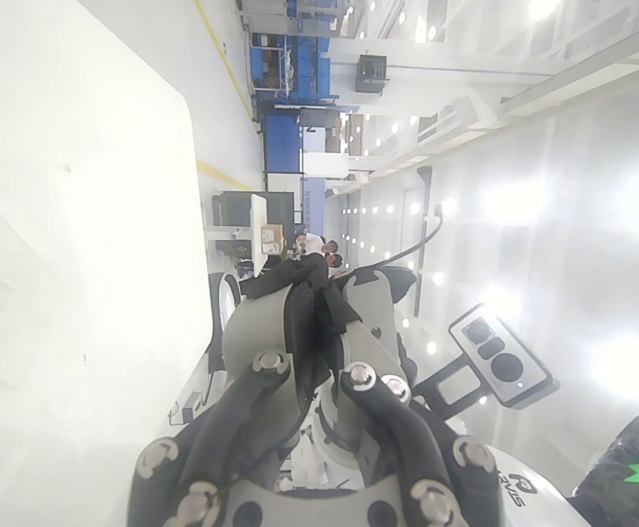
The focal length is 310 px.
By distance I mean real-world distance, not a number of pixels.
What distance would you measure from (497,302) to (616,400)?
1.777m

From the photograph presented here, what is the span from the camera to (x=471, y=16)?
4977 millimetres

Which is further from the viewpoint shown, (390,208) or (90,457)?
(390,208)

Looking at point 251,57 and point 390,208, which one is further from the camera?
point 390,208

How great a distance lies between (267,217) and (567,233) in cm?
377.0

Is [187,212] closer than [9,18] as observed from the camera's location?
No

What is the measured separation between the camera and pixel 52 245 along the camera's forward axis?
0.323m

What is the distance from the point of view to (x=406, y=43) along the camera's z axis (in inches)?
202.69

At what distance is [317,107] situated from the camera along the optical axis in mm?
5922

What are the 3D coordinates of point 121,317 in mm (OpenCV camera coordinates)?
(-275, 79, 434)

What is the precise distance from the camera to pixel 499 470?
42.3cm

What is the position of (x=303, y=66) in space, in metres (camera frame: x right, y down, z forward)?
(-0.250, -3.175, 5.525)

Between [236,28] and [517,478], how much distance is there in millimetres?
5592

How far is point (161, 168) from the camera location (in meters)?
0.602

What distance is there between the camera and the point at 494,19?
466.6 centimetres

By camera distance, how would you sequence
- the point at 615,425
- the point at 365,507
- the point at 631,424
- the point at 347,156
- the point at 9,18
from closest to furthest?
1. the point at 365,507
2. the point at 9,18
3. the point at 631,424
4. the point at 615,425
5. the point at 347,156

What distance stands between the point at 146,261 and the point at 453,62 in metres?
6.005

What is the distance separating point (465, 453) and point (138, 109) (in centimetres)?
62.2

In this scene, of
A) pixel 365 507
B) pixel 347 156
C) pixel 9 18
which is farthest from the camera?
pixel 347 156

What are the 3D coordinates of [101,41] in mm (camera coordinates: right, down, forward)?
(-276, -277, 434)

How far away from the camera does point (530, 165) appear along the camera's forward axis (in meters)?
4.543

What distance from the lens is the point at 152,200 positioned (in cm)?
55.7

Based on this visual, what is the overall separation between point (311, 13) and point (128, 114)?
5.377 m
